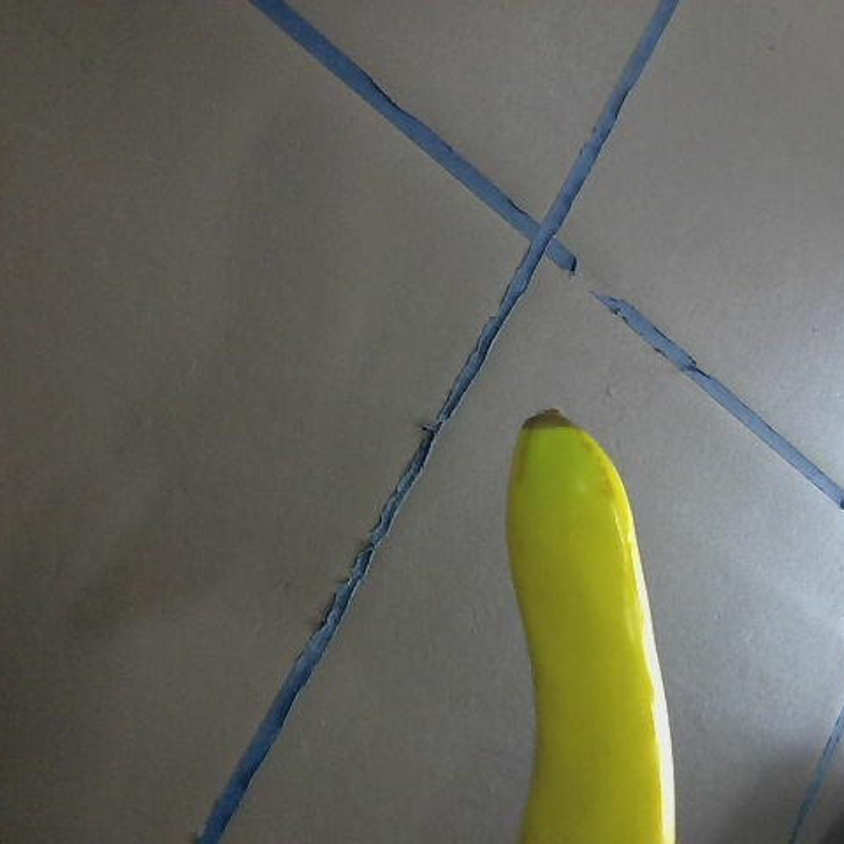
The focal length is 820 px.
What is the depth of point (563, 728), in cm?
18.1
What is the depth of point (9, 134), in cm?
29.0
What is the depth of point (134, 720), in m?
0.333
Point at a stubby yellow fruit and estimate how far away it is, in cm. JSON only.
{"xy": [602, 790], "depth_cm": 16.9}
